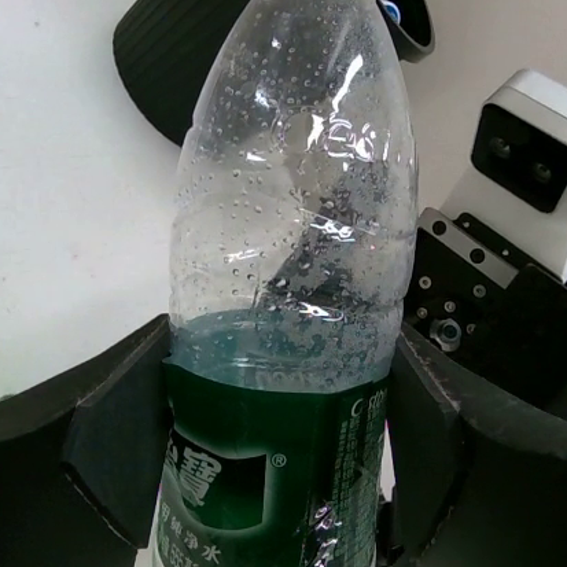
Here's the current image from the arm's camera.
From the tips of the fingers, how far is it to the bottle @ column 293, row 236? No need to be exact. roughly 4 cm
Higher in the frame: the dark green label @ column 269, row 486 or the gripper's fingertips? the gripper's fingertips
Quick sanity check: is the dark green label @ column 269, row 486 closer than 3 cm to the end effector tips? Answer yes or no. no
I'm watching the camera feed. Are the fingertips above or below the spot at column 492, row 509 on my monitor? above
